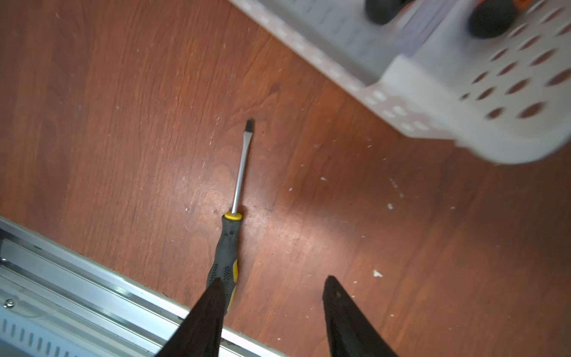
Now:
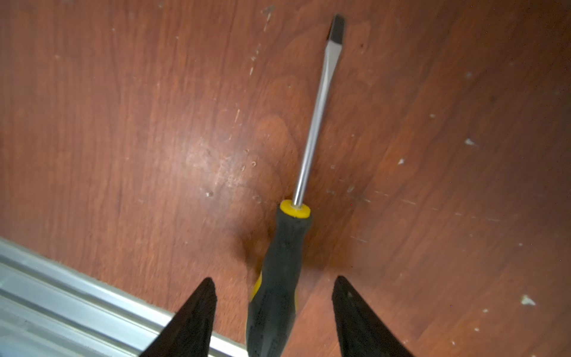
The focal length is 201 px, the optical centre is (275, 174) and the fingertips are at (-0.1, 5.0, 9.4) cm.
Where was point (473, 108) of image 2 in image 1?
[321, 162]
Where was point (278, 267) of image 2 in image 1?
[221, 250]
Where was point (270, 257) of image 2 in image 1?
[218, 244]
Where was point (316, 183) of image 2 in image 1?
[247, 202]
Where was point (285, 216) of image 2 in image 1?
[226, 219]
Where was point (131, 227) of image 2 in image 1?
[139, 231]
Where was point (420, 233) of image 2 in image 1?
[307, 231]
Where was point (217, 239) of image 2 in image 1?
[191, 238]
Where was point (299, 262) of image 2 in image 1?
[233, 246]
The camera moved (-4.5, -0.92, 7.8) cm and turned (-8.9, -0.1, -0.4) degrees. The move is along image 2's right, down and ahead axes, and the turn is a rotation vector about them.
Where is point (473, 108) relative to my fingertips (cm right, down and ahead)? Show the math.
Same point in image 1: (321, 162)
Lens distortion: small
Without the rotation = (321, 162) rotated by (8.9, 0.1, 0.4) degrees = (323, 130)
Disparity in x = 323 − 473 = -150 px
Pixels from centre = 323 − 275 = 48 px
Depth = (focal length × move right − pixels from centre × move ahead) / disparity = (201 × (-4.5) − 48 × 7.8) / (-150) = (-904.5 − 374.4) / (-150) = -1278.9 / (-150) = 8.5 cm
Right of the camera ≈ 8.4 cm
Down from the camera ≈ -2.6 cm
Offset = (right, down, depth) − fingertips = (8.4, -2.6, 8.5) − (-0.1, 5.0, 9.4) = (8.5, -7.6, -0.9) cm
If I closed now, would that point be between the fingertips? no
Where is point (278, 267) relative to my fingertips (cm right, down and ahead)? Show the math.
Same point in image 1: (221, 250)
Lens distortion: small
Without the rotation = (221, 250) rotated by (8.9, 0.1, 0.4) degrees = (223, 216)
Disparity in x = 223 − 278 = -55 px
Pixels from centre = 223 − 275 = -52 px
Depth = (focal length × move right − pixels from centre × move ahead) / disparity = (201 × (-4.5) − (-52) × 7.8) / (-55) = (-904.5 − (-405.6)) / (-55) = -498.9 / (-55) = 9.1 cm
Right of the camera ≈ 0.1 cm
Down from the camera ≈ 4.0 cm
Offset = (right, down, depth) − fingertips = (0.1, 4.0, 9.1) − (-0.1, 5.0, 9.4) = (0.2, -1.0, -0.3) cm
If I closed now, would that point be between the fingertips? maybe
